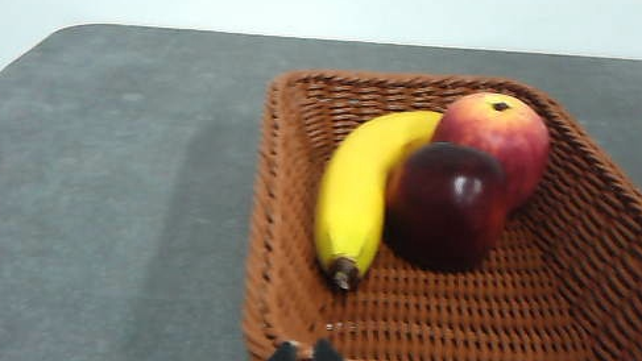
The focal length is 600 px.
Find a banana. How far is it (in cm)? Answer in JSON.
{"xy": [355, 195], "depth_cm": 31.9}
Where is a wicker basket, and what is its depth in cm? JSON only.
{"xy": [612, 308], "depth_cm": 28.8}
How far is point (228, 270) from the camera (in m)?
0.34
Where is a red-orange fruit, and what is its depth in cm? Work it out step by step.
Position in the image: (493, 129)
Edges: (457, 100), (539, 179)
Size in the image = sqrt((539 - 457)^2 + (179 - 100)^2) = 114 px
Actual size: about 6.8 cm
Distance = focal length * actual size / size in the image = 600 * 6.8 / 114 = 35.8 cm
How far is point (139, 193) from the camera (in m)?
0.40
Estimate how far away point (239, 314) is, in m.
0.31
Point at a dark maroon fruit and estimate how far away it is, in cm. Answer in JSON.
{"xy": [447, 206], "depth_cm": 30.7}
